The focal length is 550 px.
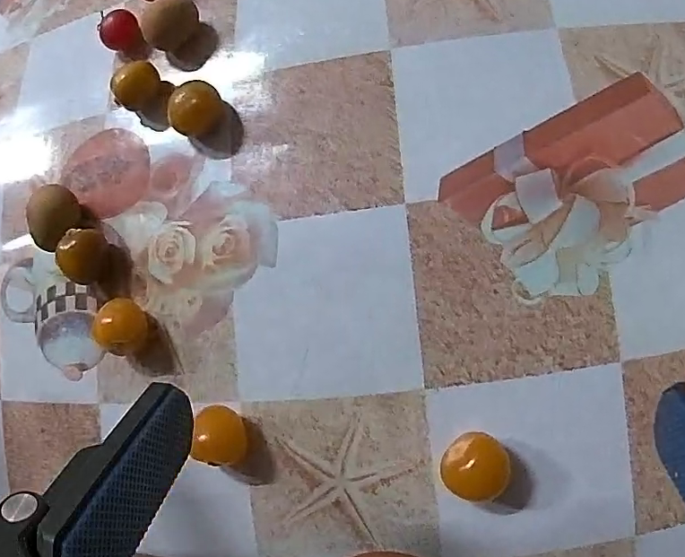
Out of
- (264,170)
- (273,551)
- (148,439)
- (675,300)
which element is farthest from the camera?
(264,170)

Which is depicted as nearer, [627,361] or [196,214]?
[627,361]

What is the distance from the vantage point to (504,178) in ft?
0.60

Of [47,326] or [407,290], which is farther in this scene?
[47,326]

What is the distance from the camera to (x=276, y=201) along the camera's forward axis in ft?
0.67

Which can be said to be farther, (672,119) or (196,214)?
(196,214)

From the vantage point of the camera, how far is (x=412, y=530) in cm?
17.5

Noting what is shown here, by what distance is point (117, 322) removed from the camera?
0.19 metres

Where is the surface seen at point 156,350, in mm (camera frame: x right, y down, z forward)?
(-73, 29, 207)

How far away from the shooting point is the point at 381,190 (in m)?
0.19

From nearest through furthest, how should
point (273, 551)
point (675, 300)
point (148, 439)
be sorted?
point (148, 439) < point (675, 300) < point (273, 551)

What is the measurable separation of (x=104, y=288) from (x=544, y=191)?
0.18 meters

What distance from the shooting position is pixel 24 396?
0.727 ft

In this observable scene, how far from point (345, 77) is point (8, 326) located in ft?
0.63

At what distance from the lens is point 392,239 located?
0.19 meters

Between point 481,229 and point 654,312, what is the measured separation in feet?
0.22

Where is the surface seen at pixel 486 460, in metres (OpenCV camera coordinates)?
(0.042, 0.056, 0.157)

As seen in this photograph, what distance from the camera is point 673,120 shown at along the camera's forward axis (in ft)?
0.56

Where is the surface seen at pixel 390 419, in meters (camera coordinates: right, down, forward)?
(0.015, 0.048, 0.182)

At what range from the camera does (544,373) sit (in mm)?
172

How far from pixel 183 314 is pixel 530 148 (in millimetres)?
143

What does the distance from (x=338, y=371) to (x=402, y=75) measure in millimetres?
112

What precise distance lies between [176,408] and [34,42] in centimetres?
25.3
